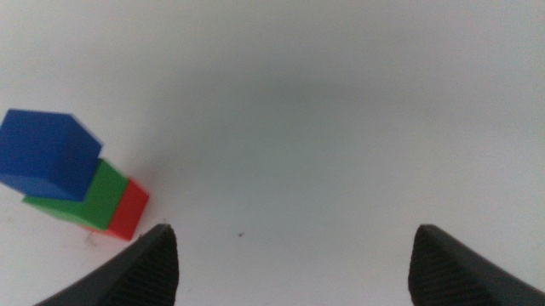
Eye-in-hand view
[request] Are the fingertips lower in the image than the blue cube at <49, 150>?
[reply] yes
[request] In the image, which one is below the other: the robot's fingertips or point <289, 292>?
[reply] point <289, 292>
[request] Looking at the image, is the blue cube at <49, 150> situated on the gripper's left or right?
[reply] left
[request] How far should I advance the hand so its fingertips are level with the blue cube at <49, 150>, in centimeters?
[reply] ~14.8 centimeters
